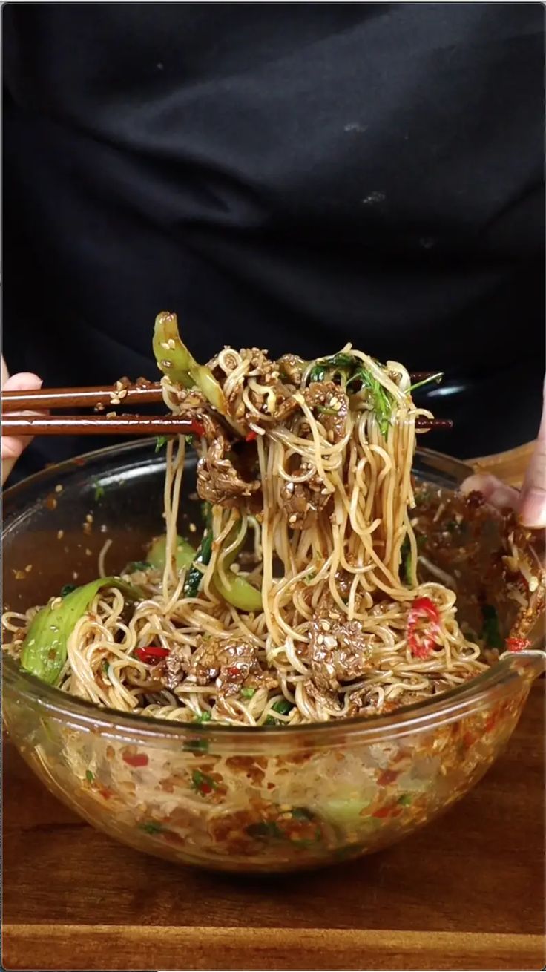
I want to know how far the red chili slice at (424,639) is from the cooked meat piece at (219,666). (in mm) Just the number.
91
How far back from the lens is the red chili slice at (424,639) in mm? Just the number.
607
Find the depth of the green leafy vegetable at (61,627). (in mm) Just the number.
606
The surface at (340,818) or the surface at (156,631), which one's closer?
surface at (340,818)
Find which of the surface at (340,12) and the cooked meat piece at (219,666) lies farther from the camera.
surface at (340,12)
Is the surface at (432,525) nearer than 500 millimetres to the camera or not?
No.
